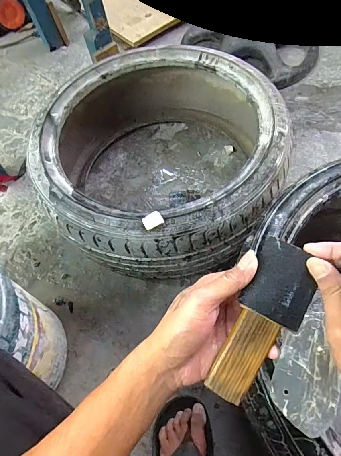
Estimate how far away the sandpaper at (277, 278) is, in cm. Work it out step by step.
Opposite edges: (297, 247), (266, 318)
Actual size ≈ 7.1 cm
Size in pixels = √((297 - 266)² + (318 - 247)²) = 77 px
Focal length ≈ 310 px
Depth = focal length · actual size / size in pixels = 310 · 7.1 / 77 = 28.6 cm
